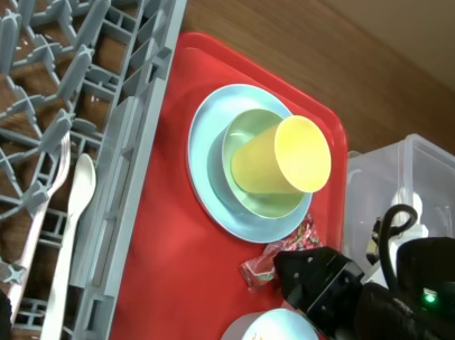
quick one: in the image, would the cup go down or up to get to the red printed snack wrapper?
Down
Is the cup narrower than a width of 0.2 metres?
Yes
